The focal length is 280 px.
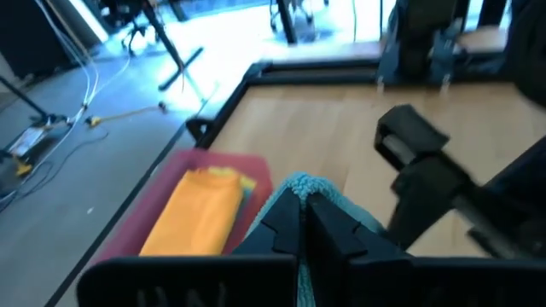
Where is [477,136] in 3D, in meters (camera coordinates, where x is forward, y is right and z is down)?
(0.400, 0.296, -0.030)

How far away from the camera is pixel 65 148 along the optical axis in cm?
265.5

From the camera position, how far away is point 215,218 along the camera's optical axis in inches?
13.19

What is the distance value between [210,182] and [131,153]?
2.187 m

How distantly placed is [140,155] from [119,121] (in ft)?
2.431

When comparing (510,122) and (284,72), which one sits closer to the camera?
(510,122)

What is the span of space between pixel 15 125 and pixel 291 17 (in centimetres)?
324.9

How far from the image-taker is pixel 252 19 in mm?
3394

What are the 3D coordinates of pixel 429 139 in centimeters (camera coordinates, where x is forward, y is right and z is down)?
(15.3, 8.6, -0.9)

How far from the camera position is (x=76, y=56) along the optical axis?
4.146 meters

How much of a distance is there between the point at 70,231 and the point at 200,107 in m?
1.333

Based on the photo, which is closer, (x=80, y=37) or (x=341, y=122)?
(x=341, y=122)

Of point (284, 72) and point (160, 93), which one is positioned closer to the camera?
point (284, 72)

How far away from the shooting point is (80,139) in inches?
105.98

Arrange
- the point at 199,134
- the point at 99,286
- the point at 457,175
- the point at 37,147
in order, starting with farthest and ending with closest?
the point at 37,147 > the point at 199,134 > the point at 457,175 > the point at 99,286

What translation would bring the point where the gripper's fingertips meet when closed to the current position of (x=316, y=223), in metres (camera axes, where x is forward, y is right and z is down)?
(-0.032, 0.002, 0.000)

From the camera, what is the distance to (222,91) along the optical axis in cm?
250.8

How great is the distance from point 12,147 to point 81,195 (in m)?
1.360

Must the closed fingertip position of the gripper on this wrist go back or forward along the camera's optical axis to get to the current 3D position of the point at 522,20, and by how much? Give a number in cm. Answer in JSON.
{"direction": "forward", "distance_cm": 6.8}

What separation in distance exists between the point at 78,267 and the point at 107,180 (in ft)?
2.280

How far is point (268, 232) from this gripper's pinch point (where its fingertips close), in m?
0.041

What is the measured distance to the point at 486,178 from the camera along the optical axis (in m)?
0.355

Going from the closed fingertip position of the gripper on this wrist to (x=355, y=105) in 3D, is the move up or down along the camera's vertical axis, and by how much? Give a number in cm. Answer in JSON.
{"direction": "up", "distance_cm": 11.6}

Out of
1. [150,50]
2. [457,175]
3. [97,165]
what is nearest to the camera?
[457,175]

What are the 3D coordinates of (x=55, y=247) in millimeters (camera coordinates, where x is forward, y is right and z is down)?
(1813, -1458, 608)

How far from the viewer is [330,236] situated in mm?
67

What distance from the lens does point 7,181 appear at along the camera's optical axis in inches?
99.10
